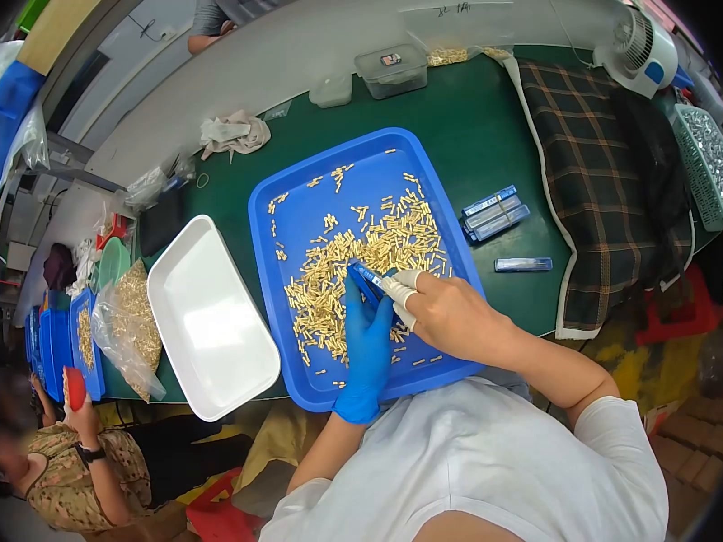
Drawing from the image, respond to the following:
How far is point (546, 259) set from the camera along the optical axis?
34.3 cm

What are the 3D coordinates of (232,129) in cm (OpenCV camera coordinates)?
(-26.0, -29.8, 47.6)

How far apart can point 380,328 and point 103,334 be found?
0.59 metres

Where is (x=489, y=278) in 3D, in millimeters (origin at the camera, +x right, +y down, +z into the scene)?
(185, 9, 370)

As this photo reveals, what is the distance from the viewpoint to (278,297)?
0.42 meters

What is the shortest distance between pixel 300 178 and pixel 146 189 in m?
0.39

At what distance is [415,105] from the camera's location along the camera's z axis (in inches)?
17.48

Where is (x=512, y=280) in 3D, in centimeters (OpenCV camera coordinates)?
(21.8, 1.2, 35.9)

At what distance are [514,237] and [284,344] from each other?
0.38 meters

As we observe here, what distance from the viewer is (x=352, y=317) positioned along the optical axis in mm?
310

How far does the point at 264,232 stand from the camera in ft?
1.46

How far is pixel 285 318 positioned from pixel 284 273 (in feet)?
0.24

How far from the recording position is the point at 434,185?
37.7 cm

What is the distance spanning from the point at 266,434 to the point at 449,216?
818mm

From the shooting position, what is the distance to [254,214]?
1.443 feet

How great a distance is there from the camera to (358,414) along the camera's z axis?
0.29m

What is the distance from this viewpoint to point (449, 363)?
357mm

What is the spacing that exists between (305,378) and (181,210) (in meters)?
0.45
